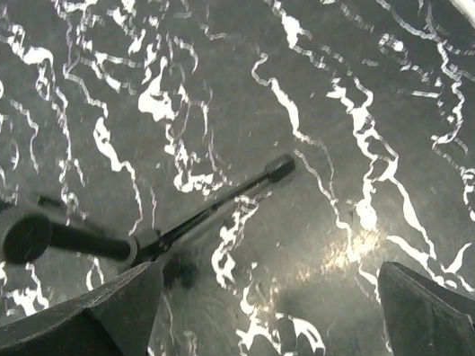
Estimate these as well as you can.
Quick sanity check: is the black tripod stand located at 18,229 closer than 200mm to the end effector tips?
yes
